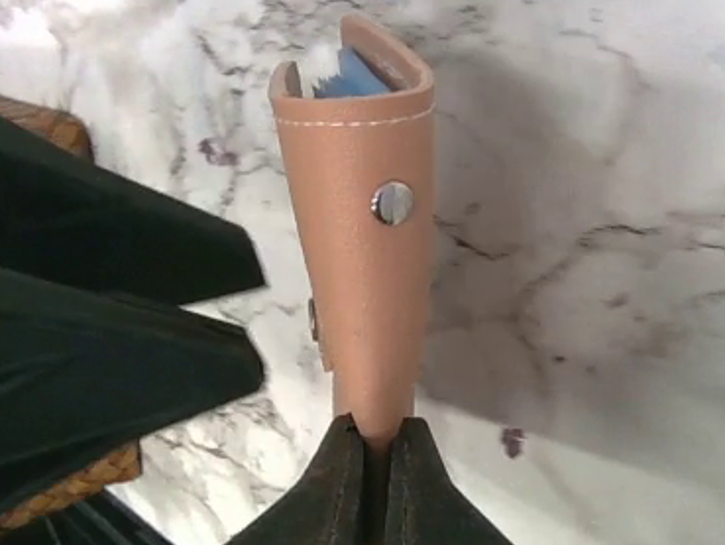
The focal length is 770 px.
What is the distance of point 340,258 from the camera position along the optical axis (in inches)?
4.73

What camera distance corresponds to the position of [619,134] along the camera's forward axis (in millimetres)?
153

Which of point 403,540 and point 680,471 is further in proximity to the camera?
point 680,471

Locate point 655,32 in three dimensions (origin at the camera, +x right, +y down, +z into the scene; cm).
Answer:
(5.4, -4.5, 14.3)

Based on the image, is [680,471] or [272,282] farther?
[272,282]

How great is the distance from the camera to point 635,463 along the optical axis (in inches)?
6.55

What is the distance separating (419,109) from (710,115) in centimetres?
6.0

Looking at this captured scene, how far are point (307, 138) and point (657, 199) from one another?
0.242 feet

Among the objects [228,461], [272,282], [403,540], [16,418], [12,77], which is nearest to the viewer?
[403,540]

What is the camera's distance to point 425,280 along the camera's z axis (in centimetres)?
12.4

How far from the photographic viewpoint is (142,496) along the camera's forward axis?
42.6 centimetres

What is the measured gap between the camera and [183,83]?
281 mm

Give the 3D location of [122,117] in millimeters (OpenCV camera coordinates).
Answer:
(-97, -62, 326)

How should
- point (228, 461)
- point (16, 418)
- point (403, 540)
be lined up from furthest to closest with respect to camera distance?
point (228, 461), point (16, 418), point (403, 540)

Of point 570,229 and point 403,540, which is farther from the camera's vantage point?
point 570,229

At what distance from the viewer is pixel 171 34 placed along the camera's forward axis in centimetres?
28.0

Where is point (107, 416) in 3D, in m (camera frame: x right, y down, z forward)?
(-0.049, 0.028, 0.150)

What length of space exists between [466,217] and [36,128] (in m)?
0.239

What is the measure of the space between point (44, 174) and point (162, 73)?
13.9 centimetres

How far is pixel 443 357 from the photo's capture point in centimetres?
20.8

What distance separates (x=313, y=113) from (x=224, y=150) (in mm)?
162

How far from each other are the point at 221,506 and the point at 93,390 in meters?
0.220

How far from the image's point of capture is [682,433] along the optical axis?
155mm
